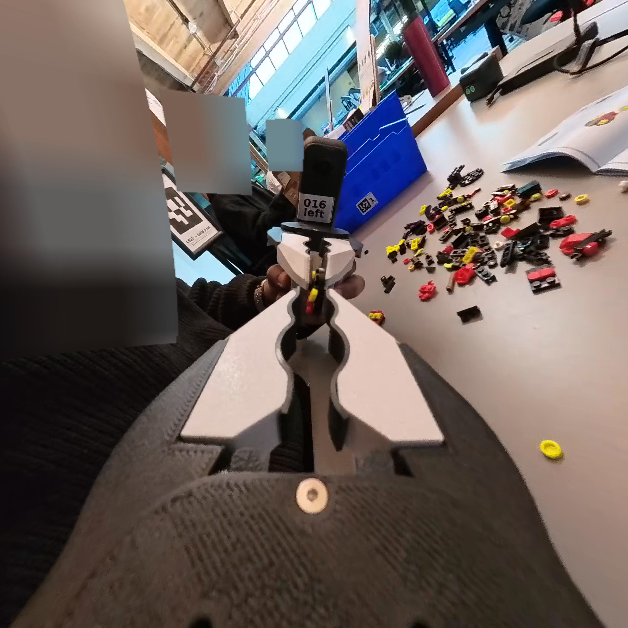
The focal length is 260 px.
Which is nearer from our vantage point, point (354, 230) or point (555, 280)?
point (555, 280)

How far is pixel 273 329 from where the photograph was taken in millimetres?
100

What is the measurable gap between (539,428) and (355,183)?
1.679 feet

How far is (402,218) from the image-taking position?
1.510 ft

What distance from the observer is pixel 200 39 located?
14.751 ft

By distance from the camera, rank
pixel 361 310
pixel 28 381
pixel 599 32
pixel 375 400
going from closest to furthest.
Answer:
pixel 375 400 → pixel 28 381 → pixel 361 310 → pixel 599 32

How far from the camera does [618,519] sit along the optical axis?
10.7cm

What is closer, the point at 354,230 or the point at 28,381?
the point at 28,381

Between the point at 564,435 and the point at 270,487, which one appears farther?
the point at 564,435

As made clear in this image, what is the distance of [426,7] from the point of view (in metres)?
3.583

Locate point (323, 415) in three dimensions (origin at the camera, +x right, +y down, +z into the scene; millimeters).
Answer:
(10, 102, 266)

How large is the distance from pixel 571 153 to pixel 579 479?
0.910ft

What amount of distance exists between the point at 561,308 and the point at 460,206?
212 millimetres

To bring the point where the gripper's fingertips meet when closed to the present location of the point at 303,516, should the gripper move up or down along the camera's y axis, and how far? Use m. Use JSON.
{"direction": "down", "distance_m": 0.051}

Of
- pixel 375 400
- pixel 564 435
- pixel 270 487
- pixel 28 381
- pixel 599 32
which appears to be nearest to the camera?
pixel 270 487

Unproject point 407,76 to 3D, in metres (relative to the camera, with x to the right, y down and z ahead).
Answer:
(1.290, -3.289, 3.652)

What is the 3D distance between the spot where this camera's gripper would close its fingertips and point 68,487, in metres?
0.185

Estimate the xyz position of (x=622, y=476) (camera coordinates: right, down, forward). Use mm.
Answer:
(133, 70, 113)

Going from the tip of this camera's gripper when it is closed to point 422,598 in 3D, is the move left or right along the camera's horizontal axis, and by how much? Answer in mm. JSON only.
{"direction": "right", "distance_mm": 16}

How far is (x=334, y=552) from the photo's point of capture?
4.3cm

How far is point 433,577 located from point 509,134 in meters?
0.550

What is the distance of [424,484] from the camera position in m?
0.052

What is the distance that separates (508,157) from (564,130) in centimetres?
7.5

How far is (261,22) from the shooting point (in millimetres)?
4542

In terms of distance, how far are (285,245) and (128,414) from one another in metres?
0.176

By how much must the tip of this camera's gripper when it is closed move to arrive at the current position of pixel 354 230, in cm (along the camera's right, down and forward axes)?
(9.0, -17.3, 44.1)

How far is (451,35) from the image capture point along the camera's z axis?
2.283 metres
